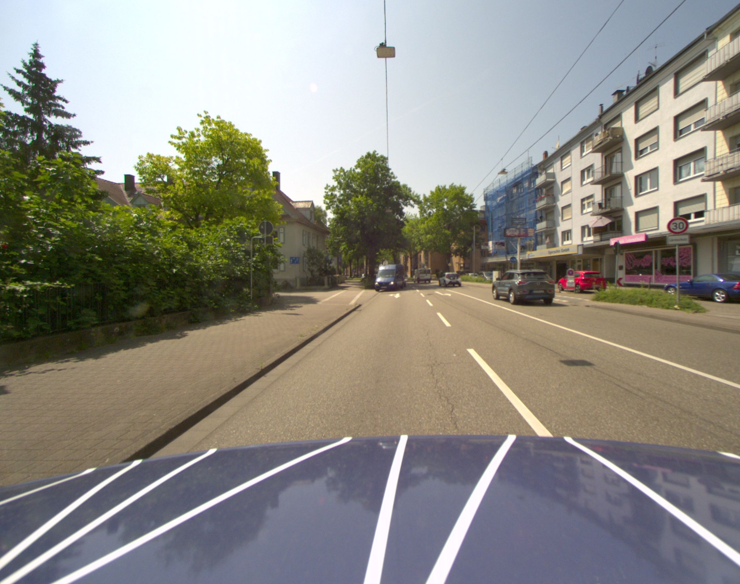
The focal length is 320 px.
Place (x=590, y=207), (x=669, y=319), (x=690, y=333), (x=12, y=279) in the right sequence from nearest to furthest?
(x=12, y=279) < (x=690, y=333) < (x=669, y=319) < (x=590, y=207)

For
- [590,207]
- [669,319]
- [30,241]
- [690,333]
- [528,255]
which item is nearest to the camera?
[690,333]

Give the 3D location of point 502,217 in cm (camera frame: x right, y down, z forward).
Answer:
(2102, -1171, 4766)

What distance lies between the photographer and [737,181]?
1472 centimetres

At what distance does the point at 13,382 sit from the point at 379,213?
102 feet

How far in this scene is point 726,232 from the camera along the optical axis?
14.4 m

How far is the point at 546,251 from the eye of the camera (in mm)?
33429

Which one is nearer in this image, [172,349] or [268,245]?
[172,349]

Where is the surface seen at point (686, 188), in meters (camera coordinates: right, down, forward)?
(20.23, -6.58, 17.88)

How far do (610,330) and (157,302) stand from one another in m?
12.1

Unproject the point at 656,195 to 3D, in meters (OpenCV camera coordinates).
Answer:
(20.50, -6.92, 20.36)

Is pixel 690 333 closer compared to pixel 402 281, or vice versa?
pixel 690 333

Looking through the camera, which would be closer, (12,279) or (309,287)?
(12,279)

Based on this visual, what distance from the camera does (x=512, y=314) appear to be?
11.8m

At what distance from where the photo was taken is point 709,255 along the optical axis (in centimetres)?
1668

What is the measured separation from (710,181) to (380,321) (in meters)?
20.0

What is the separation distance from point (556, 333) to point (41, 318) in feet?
36.2

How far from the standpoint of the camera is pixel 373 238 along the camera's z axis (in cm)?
3915

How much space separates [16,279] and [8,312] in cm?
81

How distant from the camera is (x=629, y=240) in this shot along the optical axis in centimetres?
2046

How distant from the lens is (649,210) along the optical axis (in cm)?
2121

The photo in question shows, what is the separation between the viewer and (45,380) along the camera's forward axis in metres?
5.67

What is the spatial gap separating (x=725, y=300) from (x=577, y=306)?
588cm
